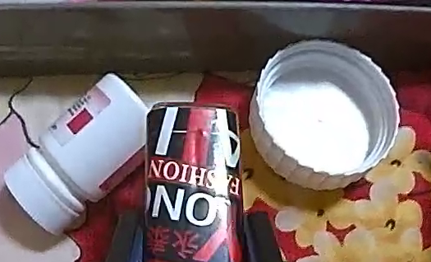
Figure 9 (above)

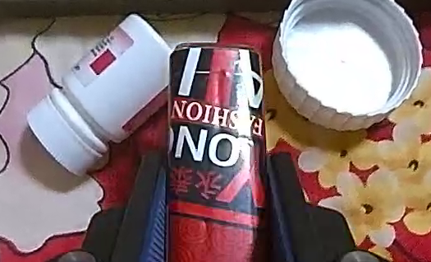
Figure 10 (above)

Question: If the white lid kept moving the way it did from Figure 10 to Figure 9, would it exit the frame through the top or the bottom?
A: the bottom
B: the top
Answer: A

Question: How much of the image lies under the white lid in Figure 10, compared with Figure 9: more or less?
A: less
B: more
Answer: B

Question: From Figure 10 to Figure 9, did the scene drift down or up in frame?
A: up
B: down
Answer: B

